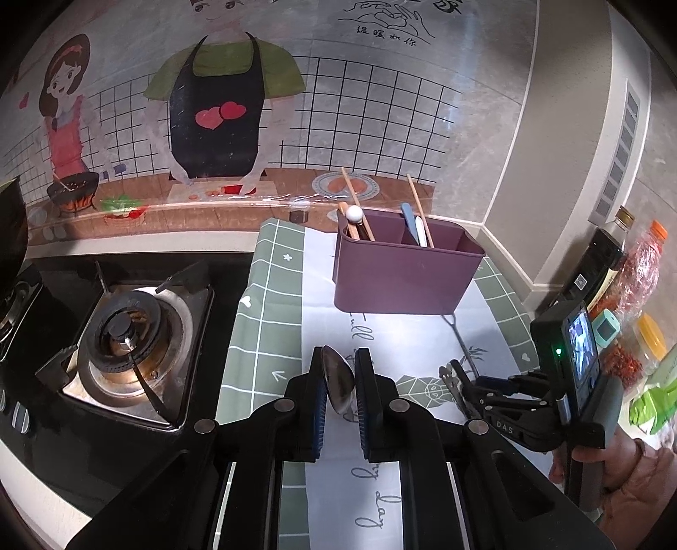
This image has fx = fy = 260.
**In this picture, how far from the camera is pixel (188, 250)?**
About 39.1 cm

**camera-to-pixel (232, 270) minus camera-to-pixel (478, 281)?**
About -5.9 cm

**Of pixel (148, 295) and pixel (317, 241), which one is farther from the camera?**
Pixel (317, 241)

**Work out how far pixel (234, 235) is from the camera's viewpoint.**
About 43.8 cm

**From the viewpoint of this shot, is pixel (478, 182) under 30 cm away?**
No

